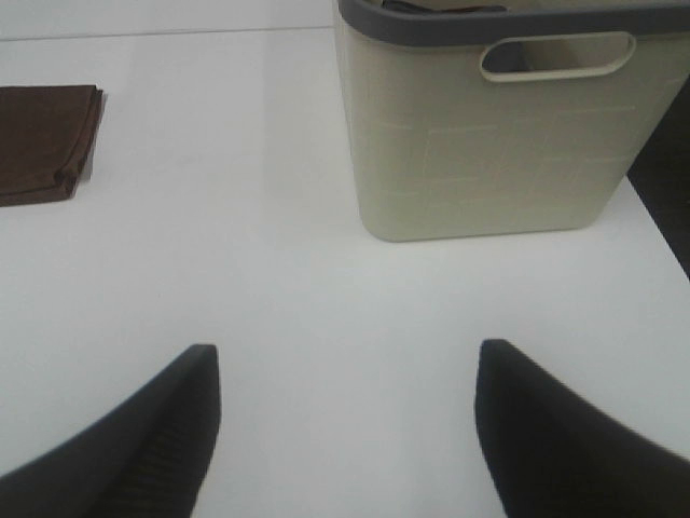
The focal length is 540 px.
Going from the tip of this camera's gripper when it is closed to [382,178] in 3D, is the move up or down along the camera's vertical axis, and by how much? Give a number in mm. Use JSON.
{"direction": "up", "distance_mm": 77}

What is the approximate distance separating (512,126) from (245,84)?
13.71 inches

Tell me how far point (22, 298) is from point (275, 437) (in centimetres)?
23.3

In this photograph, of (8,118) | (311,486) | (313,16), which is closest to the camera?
(311,486)

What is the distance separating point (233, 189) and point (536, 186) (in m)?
0.265

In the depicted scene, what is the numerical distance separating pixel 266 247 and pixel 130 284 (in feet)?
0.365

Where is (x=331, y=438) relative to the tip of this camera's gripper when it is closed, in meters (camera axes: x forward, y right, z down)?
(0.237, -0.009, 0.100)

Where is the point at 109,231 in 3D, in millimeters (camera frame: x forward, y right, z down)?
(470, -204, -8)

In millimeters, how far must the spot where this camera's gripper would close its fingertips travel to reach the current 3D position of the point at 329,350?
281

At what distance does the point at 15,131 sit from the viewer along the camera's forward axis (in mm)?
534

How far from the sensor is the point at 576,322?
411 millimetres

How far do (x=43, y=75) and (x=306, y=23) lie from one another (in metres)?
0.318

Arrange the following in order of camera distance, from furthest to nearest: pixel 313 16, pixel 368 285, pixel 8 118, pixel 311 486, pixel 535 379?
pixel 313 16, pixel 8 118, pixel 368 285, pixel 311 486, pixel 535 379

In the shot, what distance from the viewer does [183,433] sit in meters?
0.095

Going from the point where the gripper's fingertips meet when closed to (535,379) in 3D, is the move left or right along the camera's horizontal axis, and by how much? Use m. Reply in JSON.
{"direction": "right", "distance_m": 0.034}

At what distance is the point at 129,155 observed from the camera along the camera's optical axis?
53.2cm

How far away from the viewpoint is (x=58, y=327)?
16.14 inches

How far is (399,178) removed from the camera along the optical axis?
1.301 ft

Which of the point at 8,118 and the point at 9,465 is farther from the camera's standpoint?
the point at 8,118

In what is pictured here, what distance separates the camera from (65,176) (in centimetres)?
49.5

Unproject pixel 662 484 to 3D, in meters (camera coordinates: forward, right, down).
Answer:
(0.067, 0.039, 0.030)

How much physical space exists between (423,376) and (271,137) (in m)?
0.292

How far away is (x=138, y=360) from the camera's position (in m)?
0.392

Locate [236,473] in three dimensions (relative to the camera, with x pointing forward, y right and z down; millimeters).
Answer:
(345, -69, 148)

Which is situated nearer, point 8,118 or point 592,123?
point 592,123

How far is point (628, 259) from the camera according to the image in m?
0.448

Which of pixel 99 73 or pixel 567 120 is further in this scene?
pixel 99 73
